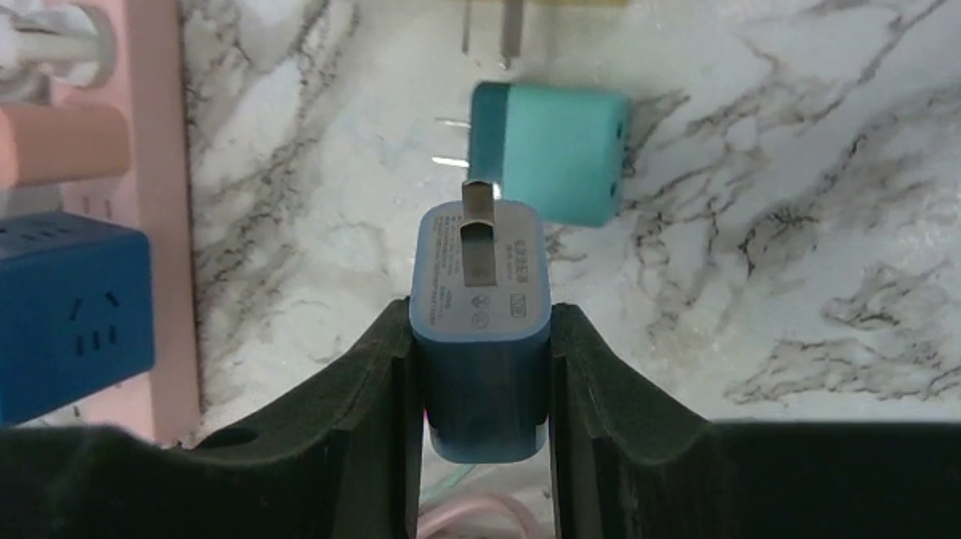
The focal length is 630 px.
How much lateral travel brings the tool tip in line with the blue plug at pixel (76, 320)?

left 151 mm

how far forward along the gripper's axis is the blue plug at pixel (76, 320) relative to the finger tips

about 40 mm

